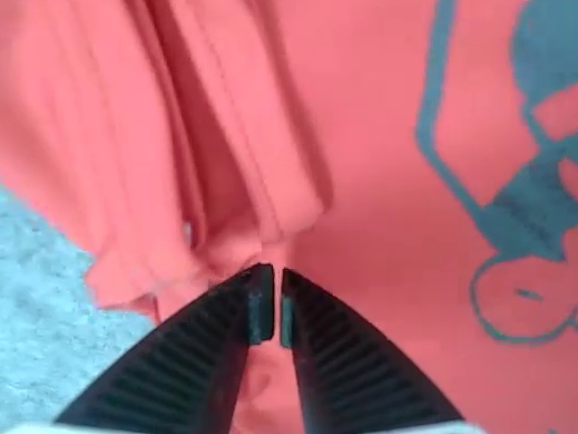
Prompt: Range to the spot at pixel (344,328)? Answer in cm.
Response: I'd say 10.6 cm.

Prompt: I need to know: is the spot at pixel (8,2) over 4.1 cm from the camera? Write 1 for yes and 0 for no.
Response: 1

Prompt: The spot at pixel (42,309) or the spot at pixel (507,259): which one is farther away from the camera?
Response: Farther: the spot at pixel (42,309)

